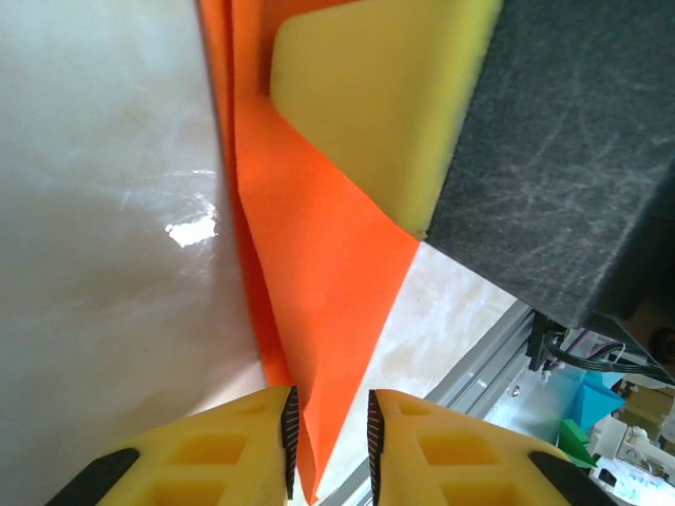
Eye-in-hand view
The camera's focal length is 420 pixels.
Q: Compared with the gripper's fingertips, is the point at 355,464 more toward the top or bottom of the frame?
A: bottom
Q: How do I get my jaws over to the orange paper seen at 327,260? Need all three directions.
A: left: 0.2 cm / up: 2.2 cm / forward: 3.0 cm
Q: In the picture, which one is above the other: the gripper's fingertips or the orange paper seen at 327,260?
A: the orange paper seen at 327,260
